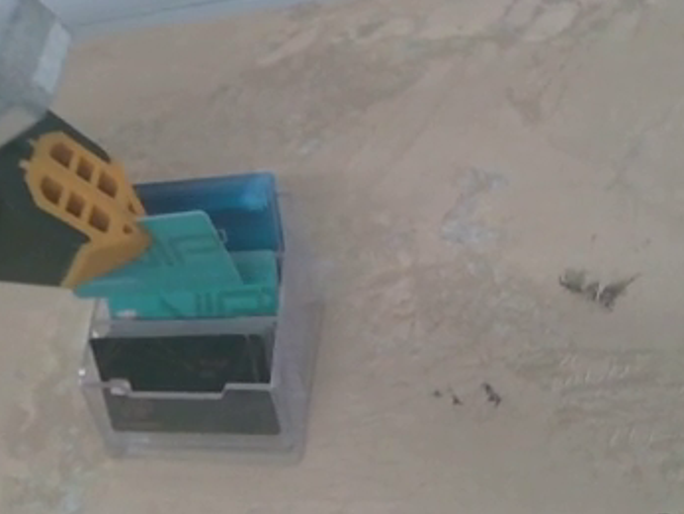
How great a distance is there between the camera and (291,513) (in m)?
0.356

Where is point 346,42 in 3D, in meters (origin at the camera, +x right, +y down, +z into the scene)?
(0.002, -0.152, 0.559)

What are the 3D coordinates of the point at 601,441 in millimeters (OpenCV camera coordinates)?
(110, 80, 348)

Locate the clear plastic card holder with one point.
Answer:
(204,414)

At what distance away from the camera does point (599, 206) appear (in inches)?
16.66

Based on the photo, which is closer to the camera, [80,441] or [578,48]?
[80,441]

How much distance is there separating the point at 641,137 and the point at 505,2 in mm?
153

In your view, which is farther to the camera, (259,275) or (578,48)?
(578,48)

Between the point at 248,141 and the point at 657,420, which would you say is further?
the point at 248,141

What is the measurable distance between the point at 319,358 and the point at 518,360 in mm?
98

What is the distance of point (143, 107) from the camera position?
0.570 metres

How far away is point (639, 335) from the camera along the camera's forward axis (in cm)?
37.4

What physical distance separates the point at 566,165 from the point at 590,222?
4.2cm

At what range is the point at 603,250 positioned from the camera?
40.6 cm

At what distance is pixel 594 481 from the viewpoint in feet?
1.109

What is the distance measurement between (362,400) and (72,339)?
184 mm

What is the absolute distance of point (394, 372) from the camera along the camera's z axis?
0.390m

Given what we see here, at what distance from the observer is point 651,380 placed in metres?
0.360
